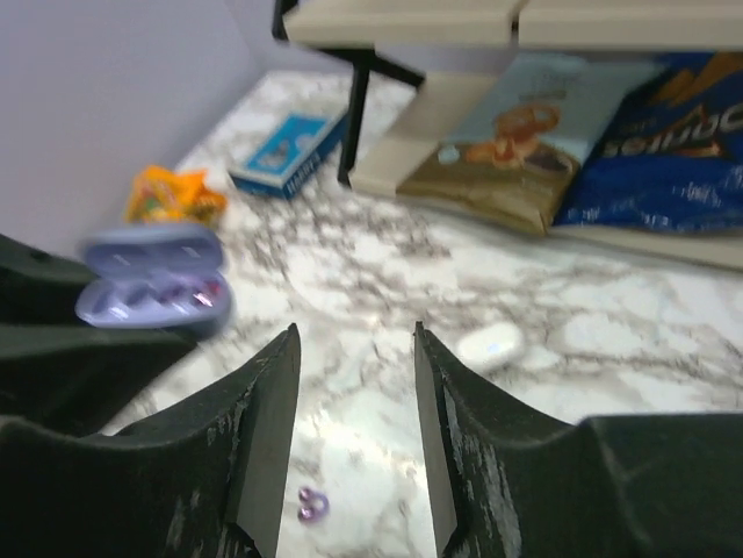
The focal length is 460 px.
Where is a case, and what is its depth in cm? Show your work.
Pixel: (160, 279)
Edges: (93, 270), (227, 282)
Size in the image = √((227 - 93)² + (282 - 270)²) = 135 px
Real size ≈ 6.2 cm
Depth = focal length × real size / size in the image = 460 × 6.2 / 135 = 21.1 cm
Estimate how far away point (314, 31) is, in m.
0.43
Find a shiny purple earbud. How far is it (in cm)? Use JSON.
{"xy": [316, 506], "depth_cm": 39.3}
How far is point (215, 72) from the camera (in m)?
0.86
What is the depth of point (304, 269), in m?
0.57
